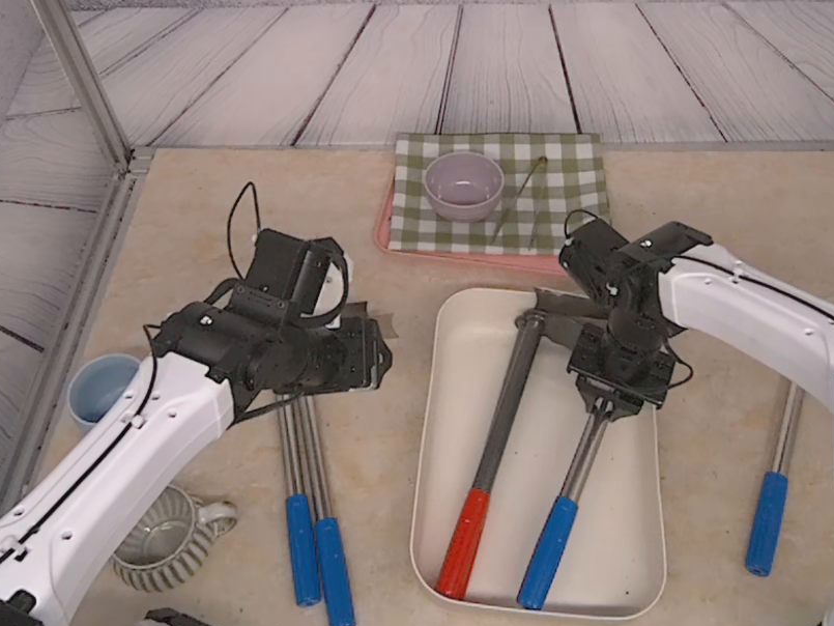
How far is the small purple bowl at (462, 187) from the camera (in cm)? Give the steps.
True size ≈ 11.0 cm
Endpoints: (424, 187), (499, 187)
Apparent size = 499 - 424 = 75 px
Focal length ≈ 780 px
Distance from the camera = focal length · true size / apparent size = 780 · 11.0 / 75 = 114.4 cm
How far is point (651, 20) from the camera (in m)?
1.107
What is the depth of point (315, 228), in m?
1.137
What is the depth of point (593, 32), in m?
1.117
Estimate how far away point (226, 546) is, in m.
0.841
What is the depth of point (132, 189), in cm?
121.8
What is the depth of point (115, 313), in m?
1.069
